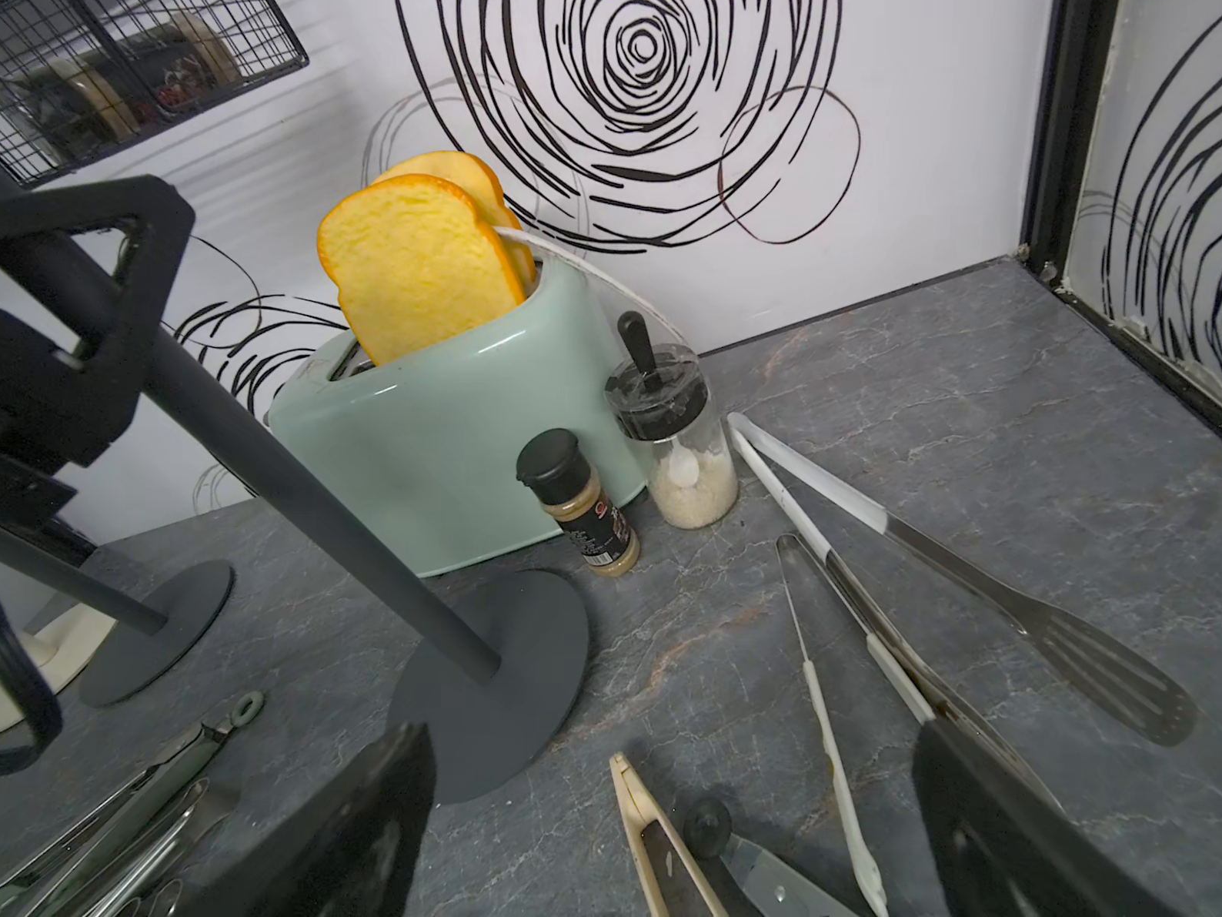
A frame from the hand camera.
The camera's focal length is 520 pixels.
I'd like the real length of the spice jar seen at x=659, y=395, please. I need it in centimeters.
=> Roughly 14.8 centimeters.
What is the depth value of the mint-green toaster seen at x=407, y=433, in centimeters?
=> 32.1 centimeters.
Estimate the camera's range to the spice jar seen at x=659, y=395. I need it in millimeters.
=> Somewhere near 306 millimeters.
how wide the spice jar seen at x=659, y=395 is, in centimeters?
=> 5.7 centimeters
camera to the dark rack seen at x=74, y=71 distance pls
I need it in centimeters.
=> It's about 27.2 centimeters away.
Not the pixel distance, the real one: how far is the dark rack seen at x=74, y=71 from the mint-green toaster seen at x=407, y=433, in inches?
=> Approximately 9.4 inches.
